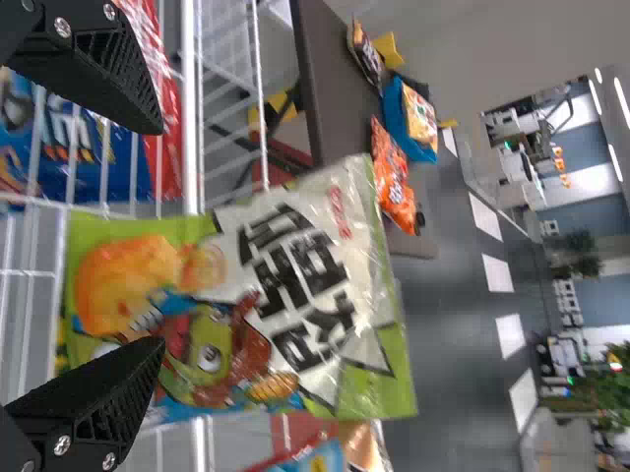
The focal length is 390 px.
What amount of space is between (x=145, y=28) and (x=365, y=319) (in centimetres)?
35.9

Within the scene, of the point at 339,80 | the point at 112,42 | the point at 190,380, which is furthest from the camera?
the point at 339,80

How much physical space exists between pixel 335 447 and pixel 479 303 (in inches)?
190.82

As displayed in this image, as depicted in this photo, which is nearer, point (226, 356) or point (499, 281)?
point (226, 356)

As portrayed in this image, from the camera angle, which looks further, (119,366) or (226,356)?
(226,356)

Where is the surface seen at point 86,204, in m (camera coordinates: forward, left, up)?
(0.341, 0.207, 0.026)

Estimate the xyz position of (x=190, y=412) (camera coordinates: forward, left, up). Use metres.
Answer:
(0.218, 0.073, -0.101)

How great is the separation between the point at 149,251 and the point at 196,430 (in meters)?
0.16

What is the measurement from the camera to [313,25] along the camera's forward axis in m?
1.08

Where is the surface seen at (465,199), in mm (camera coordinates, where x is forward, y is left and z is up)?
(5253, -1975, 471)

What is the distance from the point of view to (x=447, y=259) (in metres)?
4.08

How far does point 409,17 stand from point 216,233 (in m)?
1.42

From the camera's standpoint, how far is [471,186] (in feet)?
18.22

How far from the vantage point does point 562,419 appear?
6.00 meters

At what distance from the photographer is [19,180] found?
333 millimetres

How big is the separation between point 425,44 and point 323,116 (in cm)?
76.1

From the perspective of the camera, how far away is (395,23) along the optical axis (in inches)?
55.29

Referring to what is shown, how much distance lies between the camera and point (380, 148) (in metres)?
1.14

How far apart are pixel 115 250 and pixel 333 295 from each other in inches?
5.77

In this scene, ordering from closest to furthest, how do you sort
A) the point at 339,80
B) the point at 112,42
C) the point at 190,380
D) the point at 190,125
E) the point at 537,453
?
the point at 112,42 → the point at 190,380 → the point at 190,125 → the point at 339,80 → the point at 537,453

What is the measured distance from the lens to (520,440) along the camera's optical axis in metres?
4.55

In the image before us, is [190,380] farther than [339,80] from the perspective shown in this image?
No

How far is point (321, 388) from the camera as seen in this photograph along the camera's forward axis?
215mm
